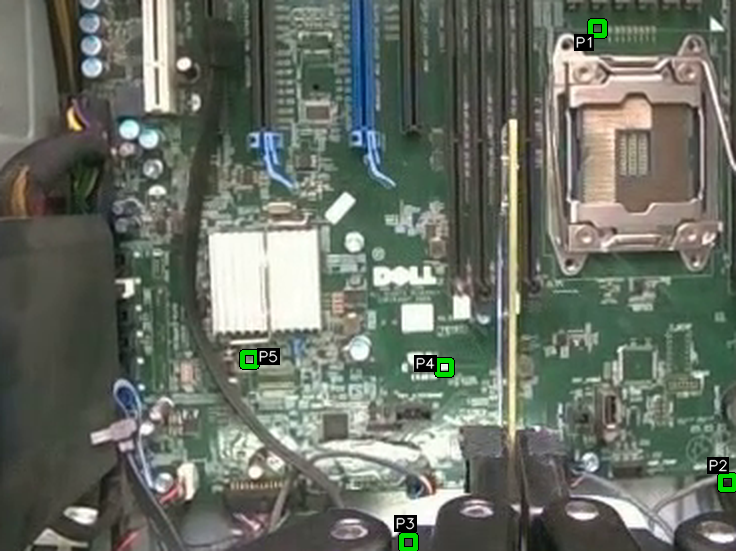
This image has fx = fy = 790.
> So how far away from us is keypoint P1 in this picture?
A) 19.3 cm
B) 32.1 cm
B) 32.1 cm
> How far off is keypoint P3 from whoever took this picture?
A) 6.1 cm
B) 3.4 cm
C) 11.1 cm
C) 11.1 cm
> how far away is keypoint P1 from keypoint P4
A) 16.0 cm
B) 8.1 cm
A) 16.0 cm
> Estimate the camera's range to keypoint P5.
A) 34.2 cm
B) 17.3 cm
A) 34.2 cm
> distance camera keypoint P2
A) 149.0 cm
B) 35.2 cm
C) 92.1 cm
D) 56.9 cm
B) 35.2 cm
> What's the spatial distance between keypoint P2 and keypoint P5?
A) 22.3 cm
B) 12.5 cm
A) 22.3 cm
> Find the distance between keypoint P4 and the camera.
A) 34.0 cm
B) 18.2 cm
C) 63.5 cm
A) 34.0 cm
